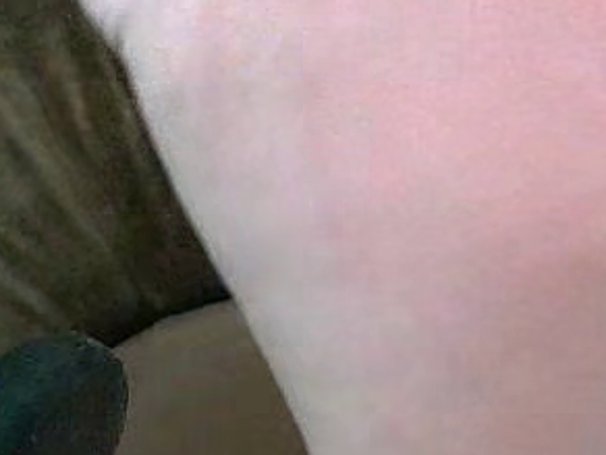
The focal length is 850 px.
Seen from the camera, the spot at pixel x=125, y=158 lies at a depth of 627 millimeters.
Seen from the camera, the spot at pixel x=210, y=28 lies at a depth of 328 millimeters.
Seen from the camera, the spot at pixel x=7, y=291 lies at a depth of 609 millimeters.
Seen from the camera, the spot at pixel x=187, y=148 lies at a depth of 348 millimeters.
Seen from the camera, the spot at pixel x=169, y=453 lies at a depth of 563 millimeters.
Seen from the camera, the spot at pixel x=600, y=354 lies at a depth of 305 millimeters.
